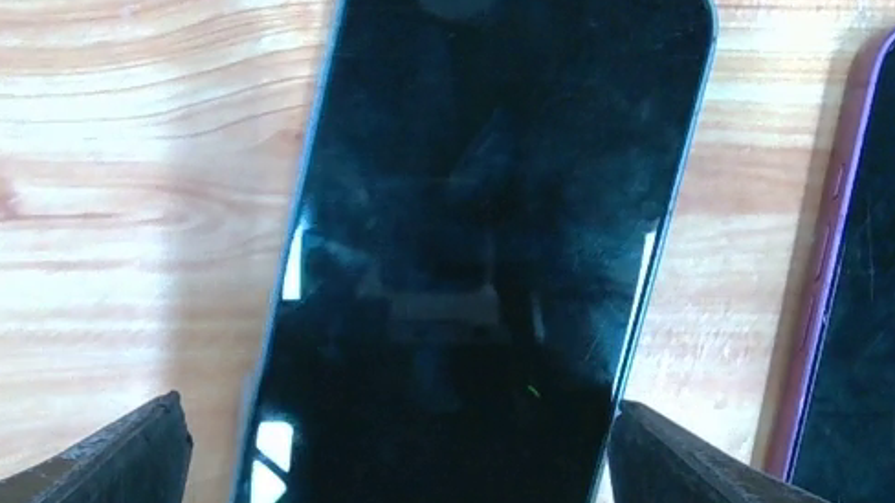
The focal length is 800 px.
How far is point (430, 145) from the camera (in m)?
0.152
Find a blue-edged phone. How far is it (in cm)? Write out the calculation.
Location: (466, 283)
Endpoints: (282, 257), (633, 343)
Apparent size = sqrt((633 - 282)**2 + (343 - 257)**2) = 361 px
Physical size ~ 7.1 cm
Depth = focal length * physical size / apparent size = 800 * 7.1 / 361 = 15.7 cm
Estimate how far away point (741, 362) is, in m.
0.164
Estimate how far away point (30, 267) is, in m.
0.160
